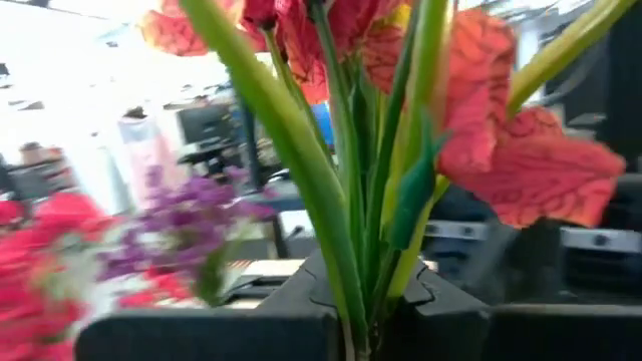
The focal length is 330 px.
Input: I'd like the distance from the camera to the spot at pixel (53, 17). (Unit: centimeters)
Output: 380.1 centimeters
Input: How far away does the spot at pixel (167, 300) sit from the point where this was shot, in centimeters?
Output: 29.3 centimeters
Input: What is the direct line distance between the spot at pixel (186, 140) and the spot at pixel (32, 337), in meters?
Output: 4.166 meters
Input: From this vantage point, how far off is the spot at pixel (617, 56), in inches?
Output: 16.6 inches
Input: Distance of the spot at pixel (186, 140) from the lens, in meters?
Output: 4.047 meters
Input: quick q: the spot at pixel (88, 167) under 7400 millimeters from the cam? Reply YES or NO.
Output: YES
